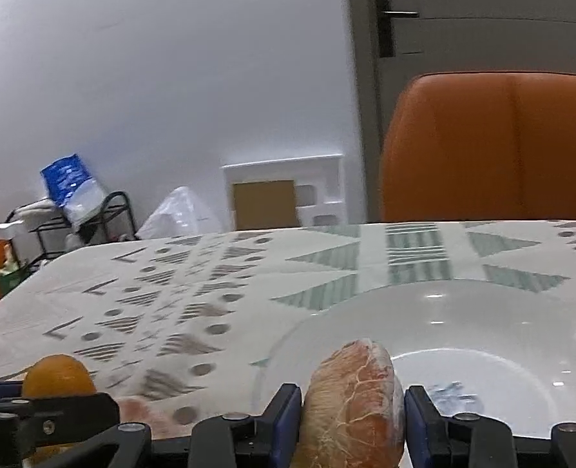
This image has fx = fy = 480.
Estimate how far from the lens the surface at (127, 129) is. Roughly 1.888 metres.
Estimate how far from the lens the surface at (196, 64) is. Roughly 1.727 metres.
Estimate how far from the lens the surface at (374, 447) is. Roughly 0.105 metres.
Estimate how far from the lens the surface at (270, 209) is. Roughly 1.807 metres.
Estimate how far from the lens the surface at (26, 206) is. Roughly 1.950 metres.
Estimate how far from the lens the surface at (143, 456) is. Roughly 0.079 metres.
